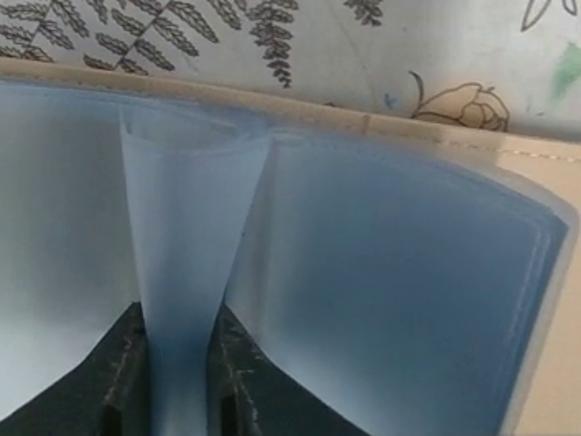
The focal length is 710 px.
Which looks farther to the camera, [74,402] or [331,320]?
[331,320]

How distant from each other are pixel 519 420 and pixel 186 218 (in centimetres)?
7.9

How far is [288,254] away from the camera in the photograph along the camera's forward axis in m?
0.141

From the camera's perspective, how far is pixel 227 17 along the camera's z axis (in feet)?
0.445

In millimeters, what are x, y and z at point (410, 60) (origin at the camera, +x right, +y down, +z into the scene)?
(21, -29, 137)

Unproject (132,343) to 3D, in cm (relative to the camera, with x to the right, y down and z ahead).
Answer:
(-2.6, 2.1, 11.6)

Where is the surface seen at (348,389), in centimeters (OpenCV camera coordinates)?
(1.1, 3.5, 14.7)

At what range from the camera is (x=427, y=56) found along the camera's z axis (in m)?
0.136

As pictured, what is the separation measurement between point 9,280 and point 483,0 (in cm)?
11.1

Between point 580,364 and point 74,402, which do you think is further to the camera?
point 580,364

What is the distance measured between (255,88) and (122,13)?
0.097 ft

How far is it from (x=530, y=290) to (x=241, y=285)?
0.179 feet

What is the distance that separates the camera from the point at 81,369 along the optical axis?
0.331 feet

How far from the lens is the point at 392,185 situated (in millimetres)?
139

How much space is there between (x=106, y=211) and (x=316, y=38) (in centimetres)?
5.4

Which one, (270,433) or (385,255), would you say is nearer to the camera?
(270,433)

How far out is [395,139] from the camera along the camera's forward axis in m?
0.140

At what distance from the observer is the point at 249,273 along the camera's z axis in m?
0.141

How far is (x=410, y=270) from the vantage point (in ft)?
0.462

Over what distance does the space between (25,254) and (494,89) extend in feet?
0.328

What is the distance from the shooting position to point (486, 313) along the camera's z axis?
0.467ft
